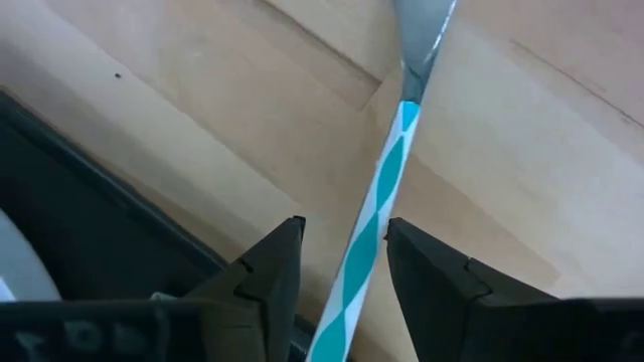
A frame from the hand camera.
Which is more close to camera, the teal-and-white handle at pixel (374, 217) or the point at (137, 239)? The teal-and-white handle at pixel (374, 217)
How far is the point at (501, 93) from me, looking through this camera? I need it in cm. 11.0 centimetres
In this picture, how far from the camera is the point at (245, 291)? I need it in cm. 6.2 centimetres
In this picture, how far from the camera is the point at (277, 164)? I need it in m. 0.132 metres
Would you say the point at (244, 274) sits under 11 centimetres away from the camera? Yes
